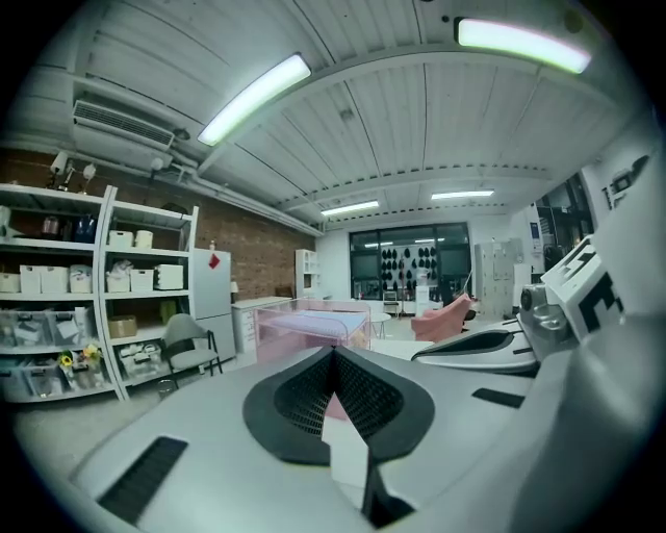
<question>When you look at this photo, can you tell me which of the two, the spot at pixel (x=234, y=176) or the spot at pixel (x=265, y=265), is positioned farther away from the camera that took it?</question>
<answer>The spot at pixel (x=265, y=265).</answer>
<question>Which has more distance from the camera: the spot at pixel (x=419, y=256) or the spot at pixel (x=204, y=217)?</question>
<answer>The spot at pixel (x=419, y=256).</answer>
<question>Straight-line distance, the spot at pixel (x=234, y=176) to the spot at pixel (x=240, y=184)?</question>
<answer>0.3 meters.</answer>
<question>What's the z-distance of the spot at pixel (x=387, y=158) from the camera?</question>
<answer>2.1 meters.</answer>
